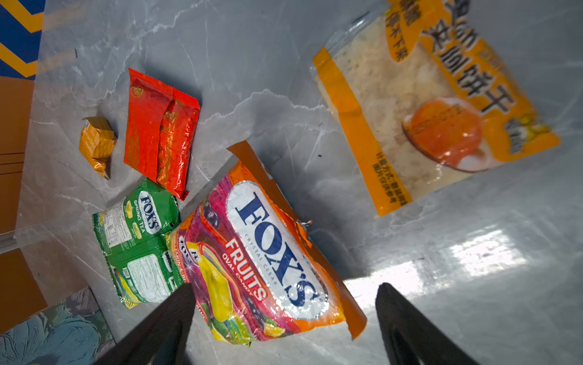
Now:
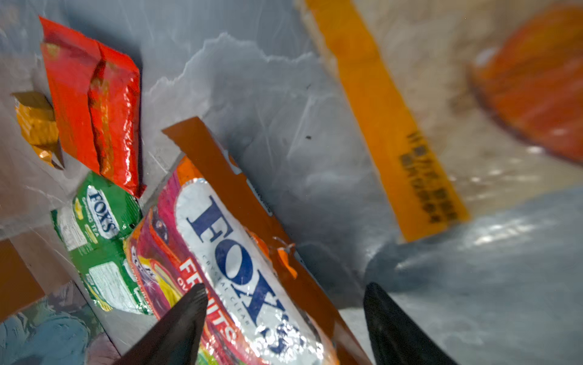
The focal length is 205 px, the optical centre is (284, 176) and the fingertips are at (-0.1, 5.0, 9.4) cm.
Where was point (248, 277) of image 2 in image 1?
[278, 248]
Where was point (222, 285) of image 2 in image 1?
[258, 256]
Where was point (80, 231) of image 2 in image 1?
[126, 228]
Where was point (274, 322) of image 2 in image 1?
[294, 281]
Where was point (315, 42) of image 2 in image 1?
[325, 100]
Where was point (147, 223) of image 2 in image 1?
[198, 215]
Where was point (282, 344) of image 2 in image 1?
[300, 297]
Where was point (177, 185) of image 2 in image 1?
[229, 185]
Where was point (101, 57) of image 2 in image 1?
[173, 98]
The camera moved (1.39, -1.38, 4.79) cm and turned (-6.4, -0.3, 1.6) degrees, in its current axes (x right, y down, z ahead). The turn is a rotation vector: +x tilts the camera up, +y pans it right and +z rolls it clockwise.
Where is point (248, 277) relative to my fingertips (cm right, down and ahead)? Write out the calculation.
In image 1: (278, 248)
Lens distortion: small
With the camera's turn undone = (278, 248) rotated by (6.4, 0.3, -1.6) degrees = (281, 223)
Shift in y = 223 - 277 = -54 px
Pixels from centre = 223 - 176 = 47 px
Depth = (focal length * move down - pixels from centre * move ahead) / shift = (205 * (-1.38) - 47 * 4.79) / (-54) = (-282.9 - 225.13) / (-54) = -508.03 / (-54) = 9.4 cm
Right of the camera: about -1.6 cm
Down from the camera: about 4.3 cm
Offset = (right, down, depth) - fingertips = (-1.6, 4.3, 9.4) - (-0.1, 5.0, 9.4) = (-1.5, -0.7, 0.0) cm
Would closing now pinch that exact spot? yes
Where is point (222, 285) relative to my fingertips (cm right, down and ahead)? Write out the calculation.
In image 1: (258, 256)
Lens distortion: small
With the camera's turn undone = (258, 256) rotated by (6.4, 0.3, -1.6) degrees = (262, 231)
Shift in y = 231 - 285 = -54 px
Pixels from centre = 231 - 176 = 55 px
Depth = (focal length * move down - pixels from centre * move ahead) / shift = (205 * (-1.38) - 55 * 4.79) / (-54) = (-282.9 - 263.45) / (-54) = -546.35 / (-54) = 10.1 cm
Right of the camera: about -3.0 cm
Down from the camera: about 5.0 cm
Offset = (right, down, depth) - fingertips = (-3.0, 5.0, 10.1) - (-0.1, 5.0, 9.4) = (-2.9, 0.0, 0.7) cm
Would closing now pinch that exact spot? maybe
